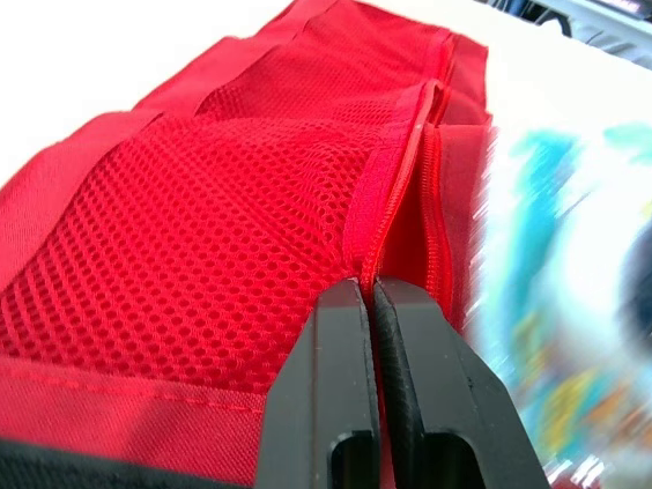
Distance of the point at (253, 370) from the lens? Approx. 97 mm.
The point at (173, 192) is how far from the camera? Approx. 132 mm.
Compute the norm of the vector from the point at (204, 127) to the point at (105, 400). Approx. 97 mm.
If you measured from the camera, would the point at (269, 303) or the point at (204, 127) be closer? The point at (269, 303).
Find the depth of the point at (105, 400). Approx. 92 mm.
Distance between the point at (173, 192) and the point at (318, 290) please Approx. 56 mm.
Can you measure the point at (253, 370) to the point at (278, 304)? Approx. 17 mm.
distance from camera to the point at (278, 304)? Approx. 107 mm.
